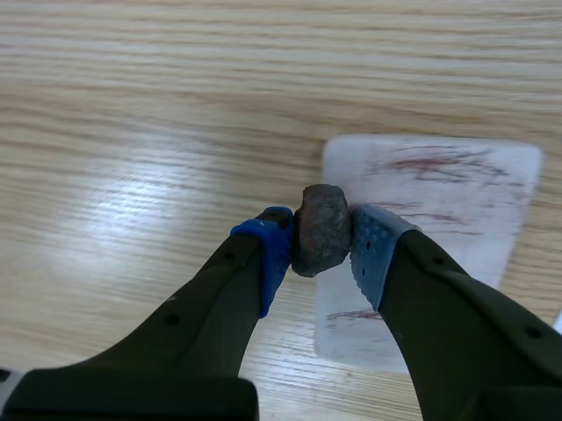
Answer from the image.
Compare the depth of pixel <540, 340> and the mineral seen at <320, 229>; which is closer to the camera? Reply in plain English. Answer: Pixel <540, 340> is nearer the lens.
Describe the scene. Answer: A gripper with black fingers and blue tips is pinching a small, dark brownish stone. Beneath it, a white square plate with reddish-brown streaks lies on a light wood-grain surface.
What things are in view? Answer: In view are a dark stone, a white plate with reddish marks, two gripper fingers with blue tips, and a wooden surface.
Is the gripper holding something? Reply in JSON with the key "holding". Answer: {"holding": true}
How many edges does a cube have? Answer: Twelve edges
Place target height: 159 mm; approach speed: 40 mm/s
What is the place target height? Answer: The place target height is 159 mm.
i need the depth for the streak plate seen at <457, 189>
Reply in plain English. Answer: It's roughly 10.6 centimetres from the lens.
